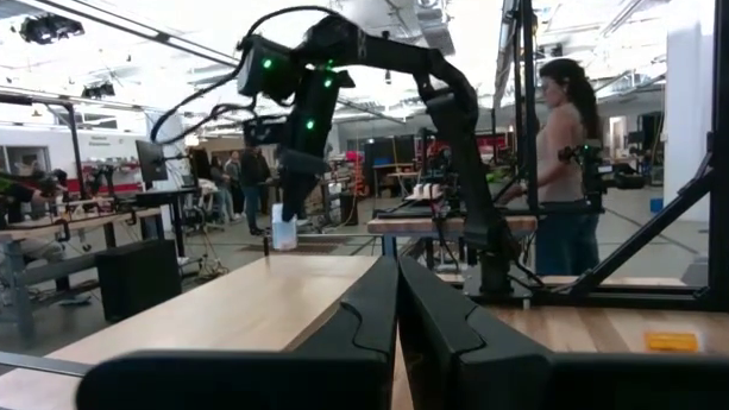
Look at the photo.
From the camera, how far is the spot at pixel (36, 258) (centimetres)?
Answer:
303.1
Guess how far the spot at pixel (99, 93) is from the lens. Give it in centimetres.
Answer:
468.8
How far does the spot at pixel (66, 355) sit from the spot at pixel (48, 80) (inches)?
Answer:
219.7
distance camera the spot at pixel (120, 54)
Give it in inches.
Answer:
181.3
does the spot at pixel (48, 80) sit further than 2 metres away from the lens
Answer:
Yes
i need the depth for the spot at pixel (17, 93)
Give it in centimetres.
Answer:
413.3
